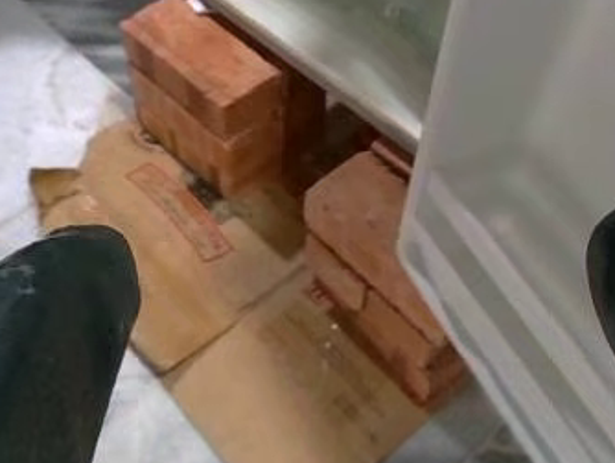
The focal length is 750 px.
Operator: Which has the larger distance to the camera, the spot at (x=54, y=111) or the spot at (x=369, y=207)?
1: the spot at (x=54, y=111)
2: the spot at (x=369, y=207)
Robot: 1: the spot at (x=54, y=111)
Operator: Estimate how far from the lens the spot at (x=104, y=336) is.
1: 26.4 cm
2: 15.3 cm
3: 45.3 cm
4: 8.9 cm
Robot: 4: 8.9 cm
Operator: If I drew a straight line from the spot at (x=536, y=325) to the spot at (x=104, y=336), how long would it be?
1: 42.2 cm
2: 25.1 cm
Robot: 1: 42.2 cm
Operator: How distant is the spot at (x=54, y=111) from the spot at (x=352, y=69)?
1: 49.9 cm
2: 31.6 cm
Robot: 1: 49.9 cm
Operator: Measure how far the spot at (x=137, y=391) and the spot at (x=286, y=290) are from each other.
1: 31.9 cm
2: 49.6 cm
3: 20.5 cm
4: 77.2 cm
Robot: 3: 20.5 cm
